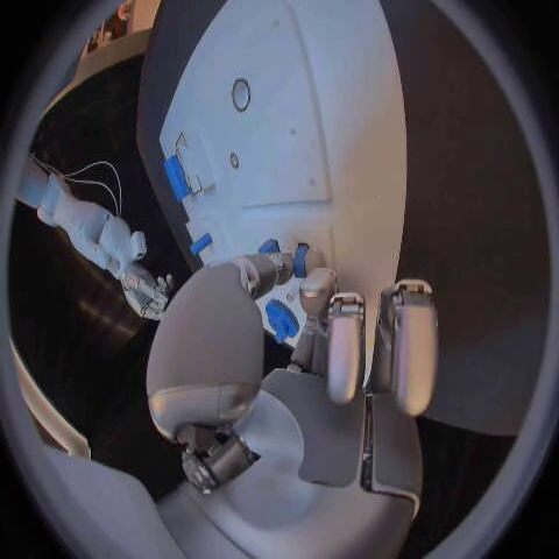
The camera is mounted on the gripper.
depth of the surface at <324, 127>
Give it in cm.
7.8 centimeters.
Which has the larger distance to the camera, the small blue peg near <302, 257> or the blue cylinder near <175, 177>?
It's the blue cylinder.
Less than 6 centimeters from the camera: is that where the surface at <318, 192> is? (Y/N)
N
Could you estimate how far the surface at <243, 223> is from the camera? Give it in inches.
About 7.0 inches.
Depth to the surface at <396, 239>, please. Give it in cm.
About 9.0 centimeters from the camera.
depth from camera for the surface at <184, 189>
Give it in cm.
Roughly 20.6 centimeters.
